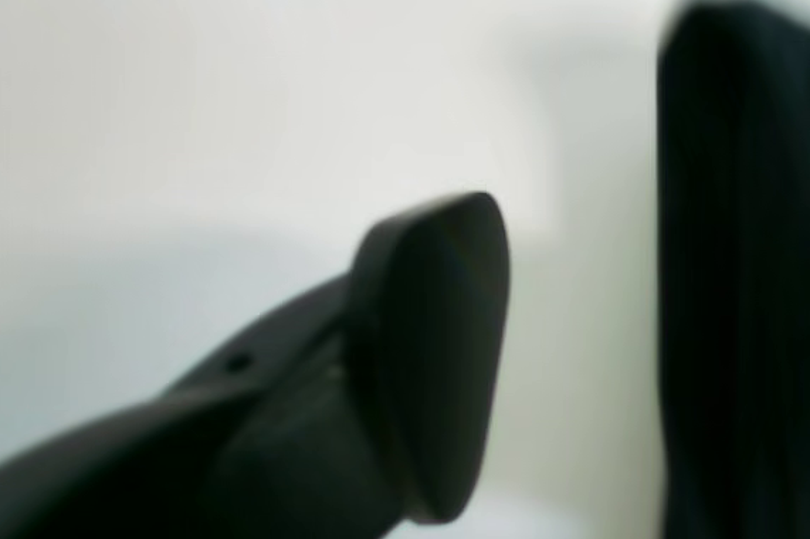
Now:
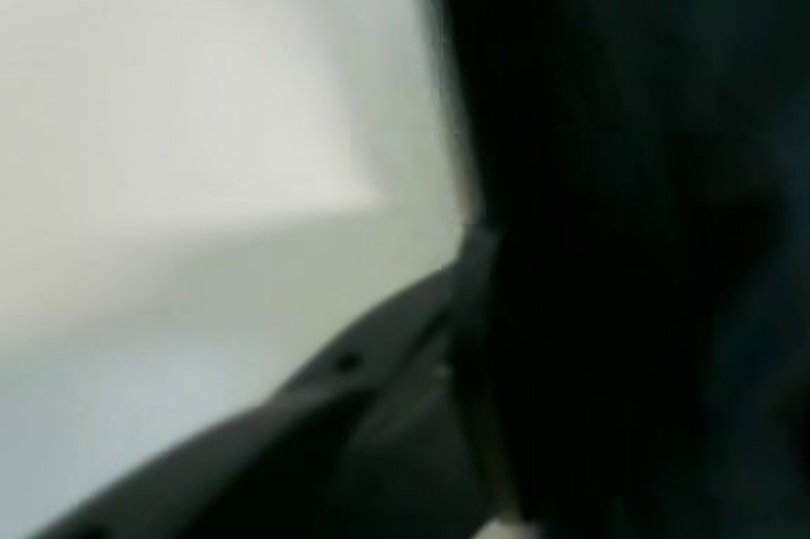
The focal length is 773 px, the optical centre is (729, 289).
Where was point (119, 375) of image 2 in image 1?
hidden
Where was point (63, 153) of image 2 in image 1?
[287, 169]
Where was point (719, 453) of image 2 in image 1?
out of view
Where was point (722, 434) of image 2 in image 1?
out of view
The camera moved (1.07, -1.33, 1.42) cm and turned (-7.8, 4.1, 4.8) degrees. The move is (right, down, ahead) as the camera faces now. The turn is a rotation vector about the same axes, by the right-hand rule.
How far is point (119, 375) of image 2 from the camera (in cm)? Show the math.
Match in image 1: hidden, so can't triangulate
Estimated depth ≈ 12.7 cm
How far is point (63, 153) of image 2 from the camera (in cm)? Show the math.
Match in image 1: (287, 169)
Lens distortion: too large to triangulate
Estimated depth ≈ 12.7 cm
